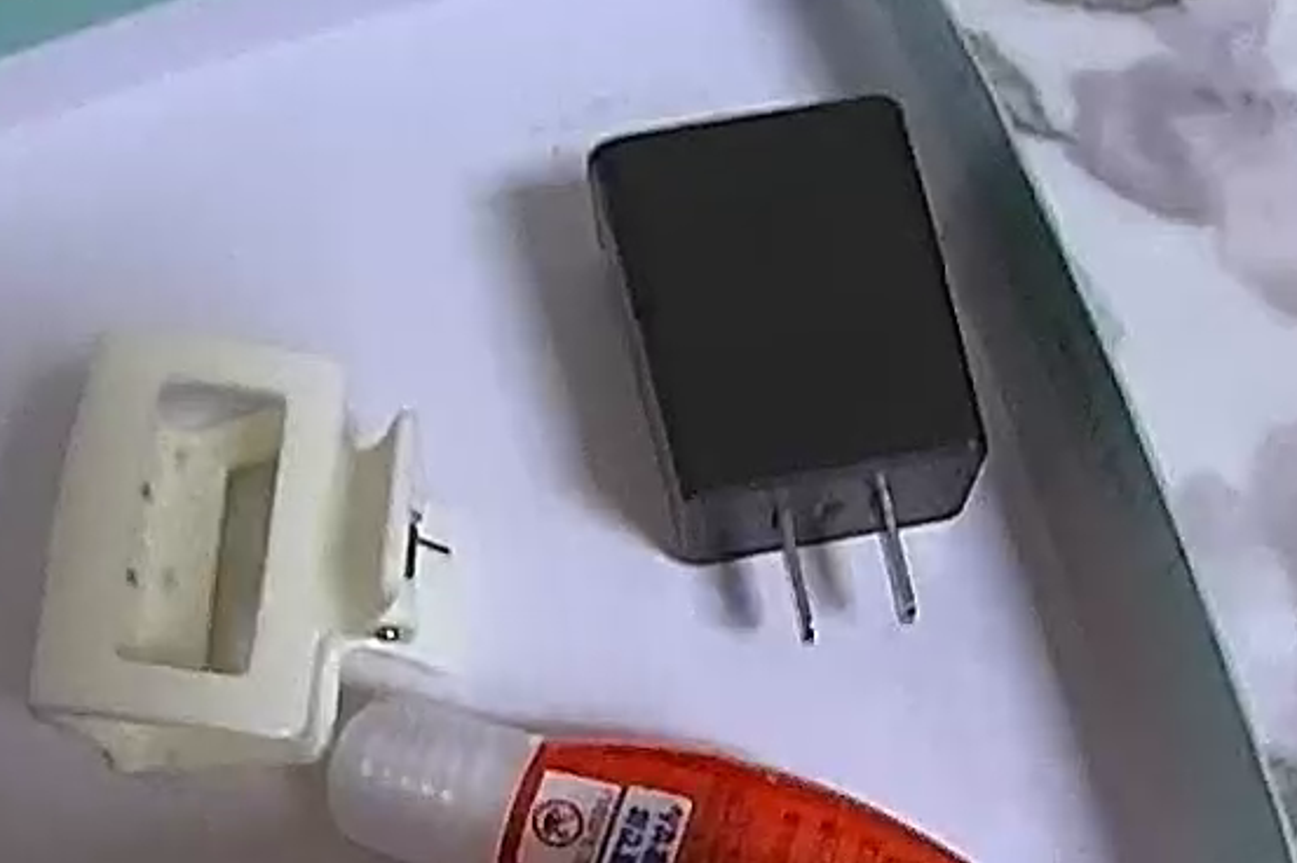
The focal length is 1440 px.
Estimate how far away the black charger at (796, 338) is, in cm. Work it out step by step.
True span ≈ 4.0 cm
Endpoints: (635, 375), (956, 303)
Span in the image = √((956 − 635)² + (375 − 303)²) = 329 px
Depth = focal length × true span / span in the image = 1440 × 4.0 / 329 = 17.5 cm
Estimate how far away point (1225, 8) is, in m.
0.22
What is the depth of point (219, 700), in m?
0.16
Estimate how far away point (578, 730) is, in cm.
18.5
